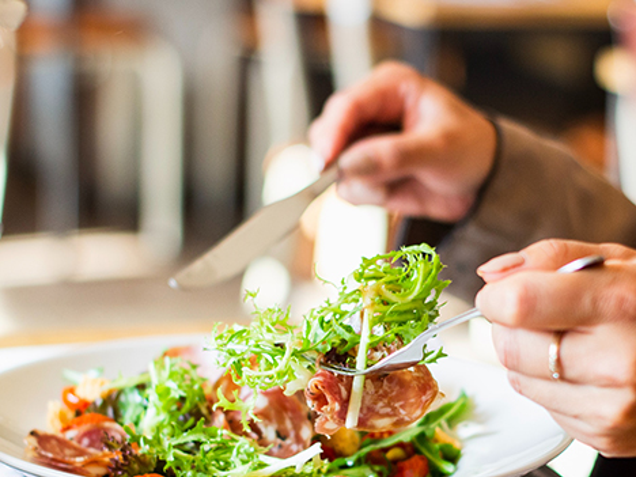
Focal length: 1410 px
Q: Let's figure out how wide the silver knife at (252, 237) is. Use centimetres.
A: Measured across, the silver knife at (252, 237) comes to 1.8 centimetres.
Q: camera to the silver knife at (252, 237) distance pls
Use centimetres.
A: The distance between the lens and the silver knife at (252, 237) is 73.1 centimetres.
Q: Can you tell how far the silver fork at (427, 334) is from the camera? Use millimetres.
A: The silver fork at (427, 334) is at a depth of 547 millimetres.
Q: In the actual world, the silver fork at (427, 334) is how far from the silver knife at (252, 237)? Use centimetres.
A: The 3D distance between the silver fork at (427, 334) and the silver knife at (252, 237) comes to 21.1 centimetres.
